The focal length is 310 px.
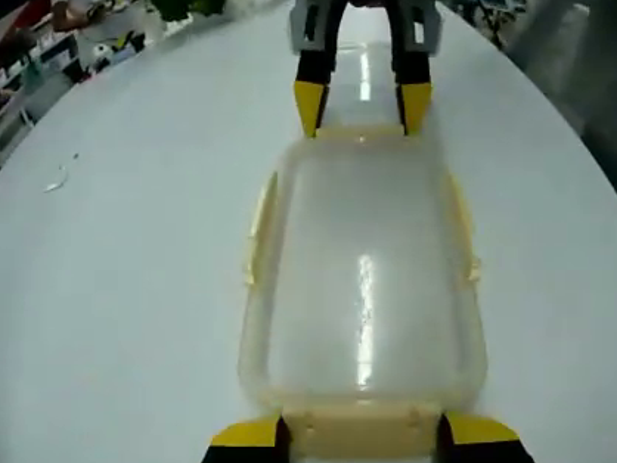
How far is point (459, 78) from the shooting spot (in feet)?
0.945

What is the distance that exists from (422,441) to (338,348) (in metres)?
0.056

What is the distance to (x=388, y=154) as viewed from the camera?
0.689 feet

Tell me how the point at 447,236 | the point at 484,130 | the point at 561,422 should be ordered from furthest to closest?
the point at 484,130
the point at 447,236
the point at 561,422

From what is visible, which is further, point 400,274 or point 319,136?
point 319,136

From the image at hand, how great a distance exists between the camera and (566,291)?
0.422 feet

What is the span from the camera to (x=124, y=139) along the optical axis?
32.3cm

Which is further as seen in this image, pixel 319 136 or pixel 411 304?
pixel 319 136

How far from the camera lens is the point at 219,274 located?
0.174 m

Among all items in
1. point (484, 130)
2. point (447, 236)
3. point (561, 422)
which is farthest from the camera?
point (484, 130)

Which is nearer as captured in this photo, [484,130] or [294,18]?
[294,18]

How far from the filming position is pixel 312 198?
0.637 ft

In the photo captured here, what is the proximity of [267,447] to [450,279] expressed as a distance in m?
0.116

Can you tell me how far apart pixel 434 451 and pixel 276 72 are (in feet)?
1.265

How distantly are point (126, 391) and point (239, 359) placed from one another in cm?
7.6

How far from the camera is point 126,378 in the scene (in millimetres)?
143

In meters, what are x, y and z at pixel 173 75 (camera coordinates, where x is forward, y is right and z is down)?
(0.435, -0.229, -0.257)

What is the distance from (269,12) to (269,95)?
1.771ft

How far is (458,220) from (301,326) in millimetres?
106

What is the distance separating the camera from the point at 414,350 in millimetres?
127

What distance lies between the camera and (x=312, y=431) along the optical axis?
4.13 inches

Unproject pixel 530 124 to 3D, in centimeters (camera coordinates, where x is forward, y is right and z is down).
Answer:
(22.6, 19.9, -10.9)

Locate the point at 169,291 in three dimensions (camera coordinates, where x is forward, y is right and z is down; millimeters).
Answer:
(174, -85, 33)
